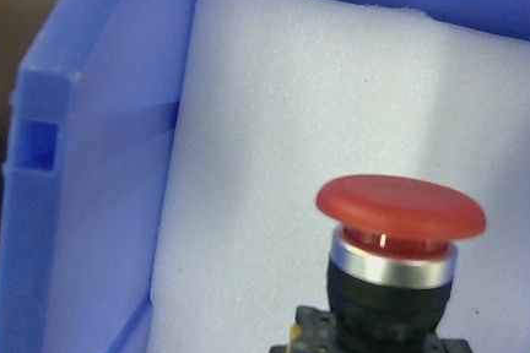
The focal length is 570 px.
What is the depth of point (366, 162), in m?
0.237
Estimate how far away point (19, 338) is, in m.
0.127
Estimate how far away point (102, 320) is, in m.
0.175
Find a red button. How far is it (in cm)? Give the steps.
Location: (400, 216)
Endpoints: (319, 208), (484, 223)
Size in pixels = sqrt((484 - 319)^2 + (223 - 208)^2) = 166 px
True size ≈ 4.0 cm
Depth = focal length * true size / size in pixels = 570 * 4.0 / 166 = 13.7 cm
